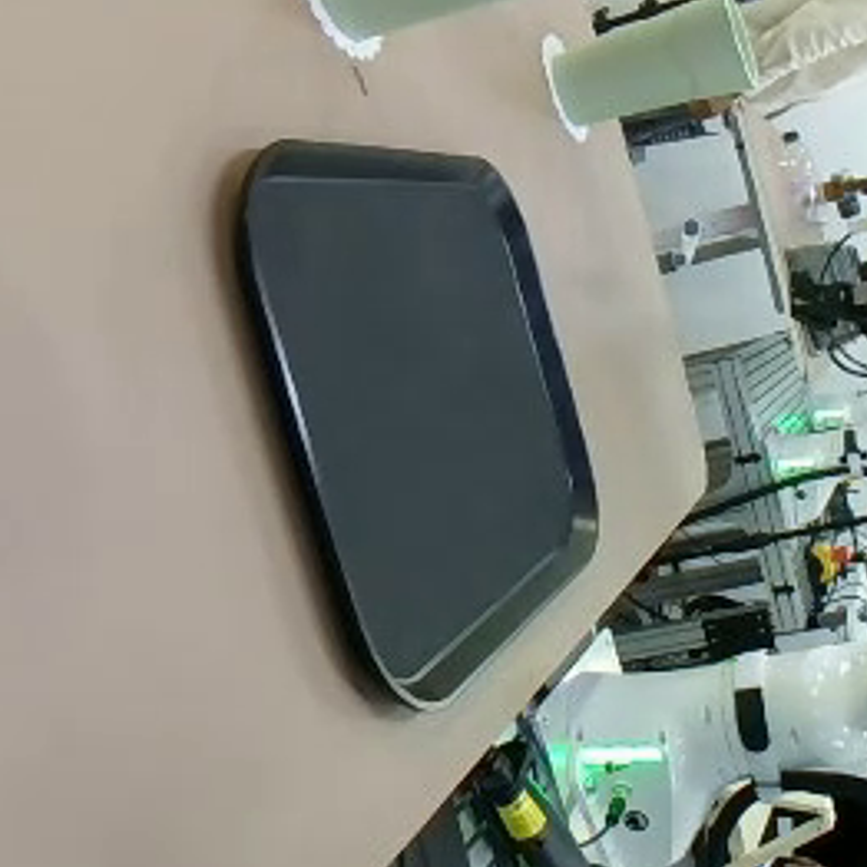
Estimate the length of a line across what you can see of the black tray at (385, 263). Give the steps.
Physical span: about 26.7 cm
Edge pixels: (353, 147), (494, 650)
Span in pixels = sqrt((494 - 353)^2 + (650 - 147)^2) = 522 px
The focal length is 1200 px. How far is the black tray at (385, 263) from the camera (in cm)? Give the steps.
Depth = focal length * physical span / span in pixels = 1200 * 26.7 / 522 = 61.4 cm
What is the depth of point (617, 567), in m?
0.89
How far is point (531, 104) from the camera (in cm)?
92.0
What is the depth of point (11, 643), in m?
0.31
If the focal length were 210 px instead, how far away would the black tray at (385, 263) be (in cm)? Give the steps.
Depth = focal length * physical span / span in pixels = 210 * 26.7 / 522 = 10.7 cm
